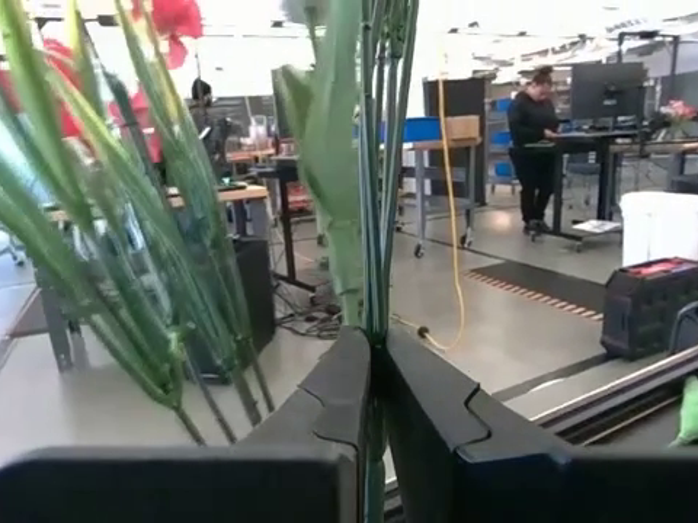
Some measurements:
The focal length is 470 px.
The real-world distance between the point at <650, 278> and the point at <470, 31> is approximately 3.5m.
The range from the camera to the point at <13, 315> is 3.2m.
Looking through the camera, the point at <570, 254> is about 3.9m away.
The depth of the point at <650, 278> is 2.1m.
